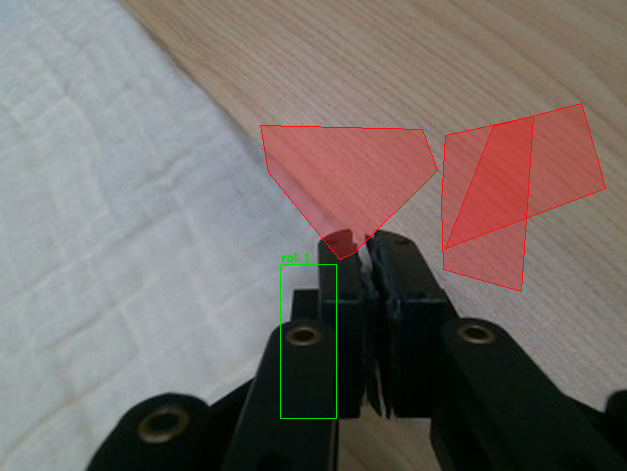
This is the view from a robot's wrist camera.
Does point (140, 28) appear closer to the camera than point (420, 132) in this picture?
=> no
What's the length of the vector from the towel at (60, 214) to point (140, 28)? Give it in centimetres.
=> 8.1
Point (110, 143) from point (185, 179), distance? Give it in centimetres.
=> 3.1
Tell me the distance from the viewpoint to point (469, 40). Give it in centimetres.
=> 15.0
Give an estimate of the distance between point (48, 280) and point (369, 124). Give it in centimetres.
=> 10.7
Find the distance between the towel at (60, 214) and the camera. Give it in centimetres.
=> 13.3
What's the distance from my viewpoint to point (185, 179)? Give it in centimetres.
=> 13.5
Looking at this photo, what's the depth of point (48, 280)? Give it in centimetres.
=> 12.4
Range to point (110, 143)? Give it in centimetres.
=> 14.3
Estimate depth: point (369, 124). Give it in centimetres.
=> 13.8
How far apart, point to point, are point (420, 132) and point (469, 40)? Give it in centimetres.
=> 4.5
